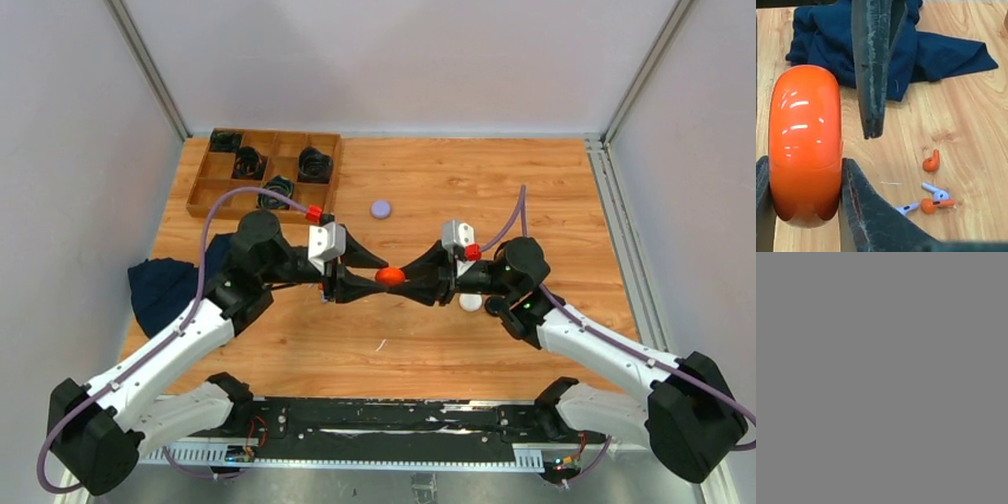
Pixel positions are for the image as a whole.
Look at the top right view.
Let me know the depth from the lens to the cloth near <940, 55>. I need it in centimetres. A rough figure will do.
58 centimeters
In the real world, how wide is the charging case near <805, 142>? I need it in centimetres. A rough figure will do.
2 centimeters
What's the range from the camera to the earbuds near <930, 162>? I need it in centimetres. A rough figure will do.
47 centimeters
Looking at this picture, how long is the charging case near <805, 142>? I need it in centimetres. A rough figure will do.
5 centimeters
